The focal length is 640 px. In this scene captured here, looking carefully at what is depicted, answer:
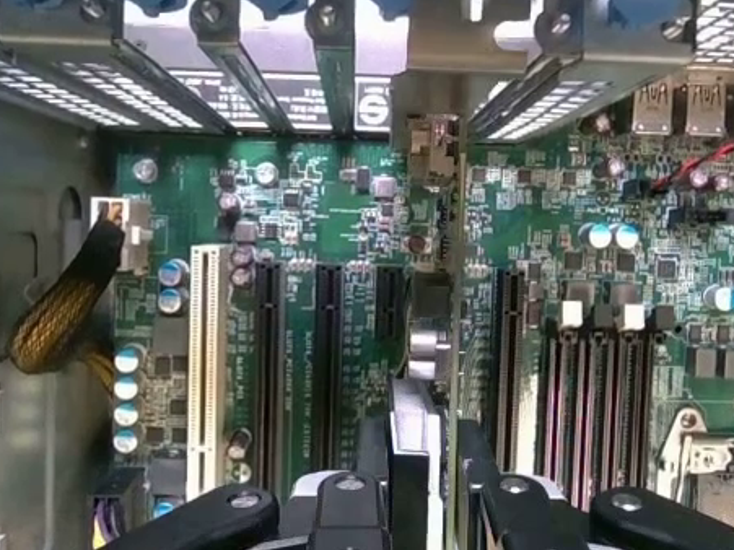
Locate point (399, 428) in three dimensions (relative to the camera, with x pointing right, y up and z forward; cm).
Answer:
(0.7, -3.3, 14.0)

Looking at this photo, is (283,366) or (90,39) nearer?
(90,39)

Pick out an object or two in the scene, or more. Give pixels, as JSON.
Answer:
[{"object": "graphics card", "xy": [420, 347]}]

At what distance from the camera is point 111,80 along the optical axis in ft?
0.452

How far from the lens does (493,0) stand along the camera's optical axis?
0.111 meters

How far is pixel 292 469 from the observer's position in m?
0.224

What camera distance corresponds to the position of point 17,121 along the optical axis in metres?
0.168

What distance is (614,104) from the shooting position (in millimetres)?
213

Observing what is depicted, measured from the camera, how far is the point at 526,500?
0.105 m

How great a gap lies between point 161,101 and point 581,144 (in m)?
0.140

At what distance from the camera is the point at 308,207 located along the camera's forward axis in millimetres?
221

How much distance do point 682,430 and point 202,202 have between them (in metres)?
0.186

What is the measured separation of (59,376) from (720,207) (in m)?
0.229

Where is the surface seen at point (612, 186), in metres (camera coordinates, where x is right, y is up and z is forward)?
(0.086, 0.031, 0.222)

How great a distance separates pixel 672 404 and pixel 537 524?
0.155 meters

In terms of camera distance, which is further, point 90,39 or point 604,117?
point 604,117

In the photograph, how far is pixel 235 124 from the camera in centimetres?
20.1

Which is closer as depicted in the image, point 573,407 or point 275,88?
point 275,88
